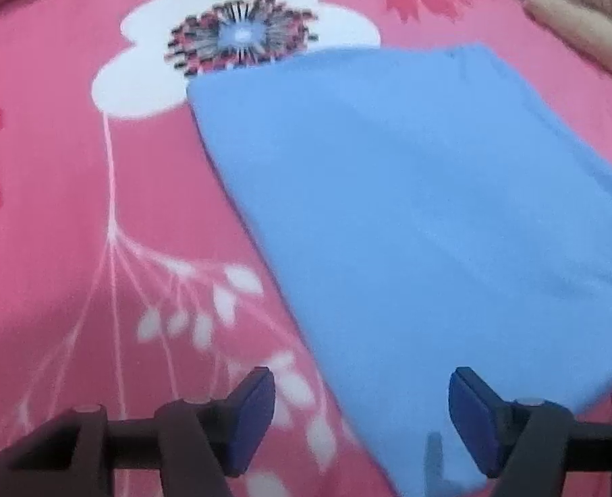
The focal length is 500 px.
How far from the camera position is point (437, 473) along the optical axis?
18.8 cm

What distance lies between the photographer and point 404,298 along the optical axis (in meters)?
0.242

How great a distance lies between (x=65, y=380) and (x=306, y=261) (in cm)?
13.5

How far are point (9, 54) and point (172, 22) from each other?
0.165 metres

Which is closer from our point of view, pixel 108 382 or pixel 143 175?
pixel 108 382

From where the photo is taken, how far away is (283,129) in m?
0.312

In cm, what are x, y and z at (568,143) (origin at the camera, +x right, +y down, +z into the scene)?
(17.5, -7.1, 29.6)

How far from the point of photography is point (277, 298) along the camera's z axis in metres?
0.243

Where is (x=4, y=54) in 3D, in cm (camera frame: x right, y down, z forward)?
(-29.4, -18.2, 38.9)

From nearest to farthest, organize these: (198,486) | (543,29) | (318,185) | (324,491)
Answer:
(198,486)
(324,491)
(318,185)
(543,29)

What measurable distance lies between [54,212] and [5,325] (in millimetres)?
79

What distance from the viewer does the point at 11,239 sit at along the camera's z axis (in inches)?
10.43

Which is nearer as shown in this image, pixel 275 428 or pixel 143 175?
pixel 275 428

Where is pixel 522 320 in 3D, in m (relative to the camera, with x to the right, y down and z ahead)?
(0.107, 0.036, 0.229)

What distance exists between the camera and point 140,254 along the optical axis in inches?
10.19

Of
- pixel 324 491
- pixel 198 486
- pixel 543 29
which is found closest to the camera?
pixel 198 486

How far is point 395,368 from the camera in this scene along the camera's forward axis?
8.61 inches

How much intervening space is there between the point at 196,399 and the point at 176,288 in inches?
2.40

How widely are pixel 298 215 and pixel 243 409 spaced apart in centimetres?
17.6

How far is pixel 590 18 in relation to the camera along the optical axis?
405 mm

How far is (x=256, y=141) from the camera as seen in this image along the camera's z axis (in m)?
0.303

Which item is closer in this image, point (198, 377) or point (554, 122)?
point (198, 377)

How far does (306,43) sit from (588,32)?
287mm
